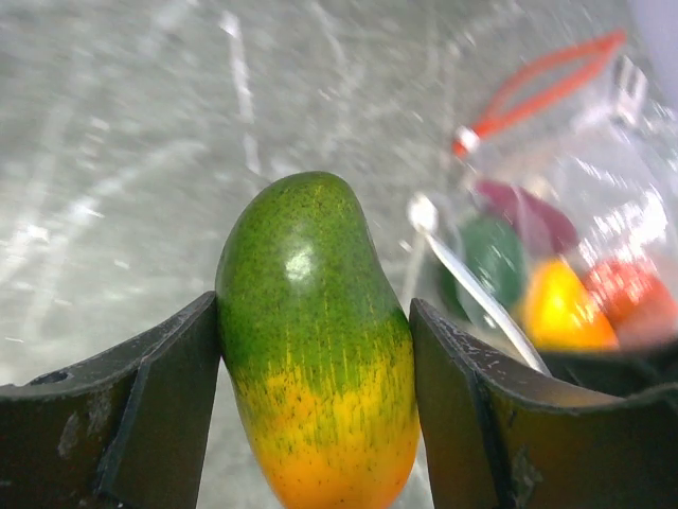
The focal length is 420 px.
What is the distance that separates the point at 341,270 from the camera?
12.7cm

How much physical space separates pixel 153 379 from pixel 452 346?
0.073 metres

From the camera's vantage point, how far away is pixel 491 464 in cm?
7.7

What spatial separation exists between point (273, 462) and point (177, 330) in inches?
1.98

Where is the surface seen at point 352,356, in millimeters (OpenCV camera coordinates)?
(4, 29, 120)

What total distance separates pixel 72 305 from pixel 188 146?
12.9 cm

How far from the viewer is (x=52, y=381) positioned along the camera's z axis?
76 mm

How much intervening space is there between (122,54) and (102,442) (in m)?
0.305

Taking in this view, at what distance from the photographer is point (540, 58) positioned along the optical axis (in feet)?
1.598

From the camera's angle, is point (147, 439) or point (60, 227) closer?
point (147, 439)

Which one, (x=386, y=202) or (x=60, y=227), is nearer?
(x=60, y=227)

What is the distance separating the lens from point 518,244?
0.319 meters

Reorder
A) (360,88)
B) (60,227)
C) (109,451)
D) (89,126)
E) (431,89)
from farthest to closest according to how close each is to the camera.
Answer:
(431,89), (360,88), (89,126), (60,227), (109,451)

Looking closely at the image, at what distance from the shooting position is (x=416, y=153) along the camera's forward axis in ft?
1.224

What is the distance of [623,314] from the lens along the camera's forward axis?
1.097 ft

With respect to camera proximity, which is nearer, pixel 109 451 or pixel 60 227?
pixel 109 451

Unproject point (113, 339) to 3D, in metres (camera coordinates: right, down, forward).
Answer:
(-0.133, 0.049, 0.245)

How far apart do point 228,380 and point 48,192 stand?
0.161m

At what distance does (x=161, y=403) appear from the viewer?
9.3 centimetres

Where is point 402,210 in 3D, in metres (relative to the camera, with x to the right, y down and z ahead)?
(0.054, -0.040, 0.350)

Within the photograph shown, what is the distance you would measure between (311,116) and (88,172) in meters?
0.170

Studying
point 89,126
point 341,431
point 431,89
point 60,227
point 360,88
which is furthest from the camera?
point 431,89

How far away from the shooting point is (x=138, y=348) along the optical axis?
9.7 centimetres
